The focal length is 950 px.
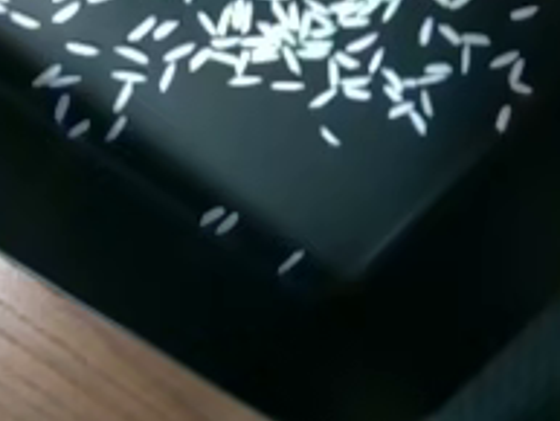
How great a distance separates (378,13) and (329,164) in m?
0.036

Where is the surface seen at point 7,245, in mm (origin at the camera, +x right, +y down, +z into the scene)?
(-47, 6, 165)

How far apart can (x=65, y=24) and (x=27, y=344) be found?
0.079 meters

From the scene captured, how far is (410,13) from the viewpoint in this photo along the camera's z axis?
0.194 meters

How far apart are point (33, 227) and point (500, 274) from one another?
0.097 metres

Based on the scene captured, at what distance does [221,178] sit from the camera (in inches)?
8.10

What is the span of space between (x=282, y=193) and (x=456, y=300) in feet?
0.146

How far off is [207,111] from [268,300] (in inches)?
1.83

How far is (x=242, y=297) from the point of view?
210mm

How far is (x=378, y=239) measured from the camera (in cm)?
22.0

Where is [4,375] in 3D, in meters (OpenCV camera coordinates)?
(-0.064, 0.038, 0.225)

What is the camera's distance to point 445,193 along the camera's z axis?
0.216 metres

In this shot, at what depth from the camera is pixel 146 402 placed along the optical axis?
236mm

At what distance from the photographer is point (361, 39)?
195 millimetres

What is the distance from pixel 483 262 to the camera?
207 millimetres

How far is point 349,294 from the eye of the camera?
22.3cm

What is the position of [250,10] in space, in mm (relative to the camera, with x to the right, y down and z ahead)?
(-6, -41, 188)

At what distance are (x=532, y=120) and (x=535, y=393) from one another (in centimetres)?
7.9
